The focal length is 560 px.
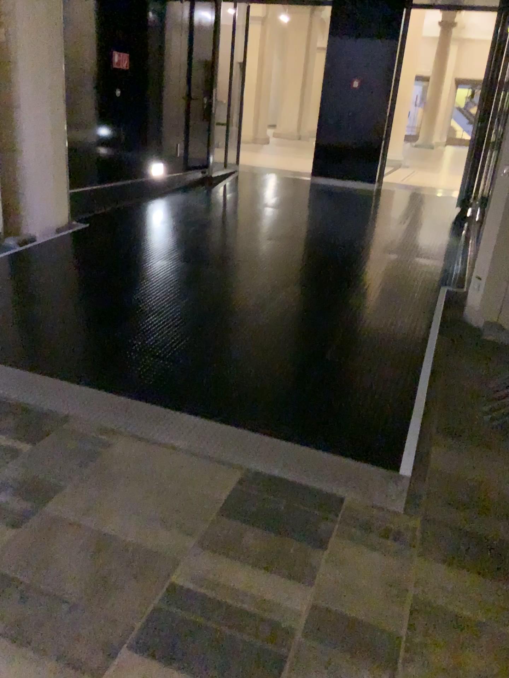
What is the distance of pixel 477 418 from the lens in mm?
3080

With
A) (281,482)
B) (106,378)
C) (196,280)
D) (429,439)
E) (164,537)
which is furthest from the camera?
(196,280)

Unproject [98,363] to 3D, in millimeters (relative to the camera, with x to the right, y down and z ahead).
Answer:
(-897, 181, 3254)

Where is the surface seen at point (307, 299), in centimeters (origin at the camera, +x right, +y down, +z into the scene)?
(41, -25, 428)

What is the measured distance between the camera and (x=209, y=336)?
3.63 metres

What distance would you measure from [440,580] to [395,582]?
169mm

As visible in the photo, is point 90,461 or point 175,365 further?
point 175,365

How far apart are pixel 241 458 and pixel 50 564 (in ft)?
3.05

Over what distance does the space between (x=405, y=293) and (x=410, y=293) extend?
1.9 inches

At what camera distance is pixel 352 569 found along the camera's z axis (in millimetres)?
1985

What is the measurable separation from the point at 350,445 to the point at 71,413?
1.37m

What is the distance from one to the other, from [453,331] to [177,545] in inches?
120

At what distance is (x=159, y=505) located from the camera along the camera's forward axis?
2211 millimetres

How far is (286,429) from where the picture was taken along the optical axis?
278 centimetres

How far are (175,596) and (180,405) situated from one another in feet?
3.95

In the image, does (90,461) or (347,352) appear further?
(347,352)

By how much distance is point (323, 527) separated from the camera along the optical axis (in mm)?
2178

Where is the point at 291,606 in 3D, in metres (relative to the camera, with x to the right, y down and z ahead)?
(0.12, 0.88, 1.81)

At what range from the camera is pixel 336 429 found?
2.81 m

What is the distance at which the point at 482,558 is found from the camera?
209 centimetres

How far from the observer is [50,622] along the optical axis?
169 cm

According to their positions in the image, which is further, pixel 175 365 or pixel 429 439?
pixel 175 365

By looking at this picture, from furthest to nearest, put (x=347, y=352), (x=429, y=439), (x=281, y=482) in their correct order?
(x=347, y=352) → (x=429, y=439) → (x=281, y=482)
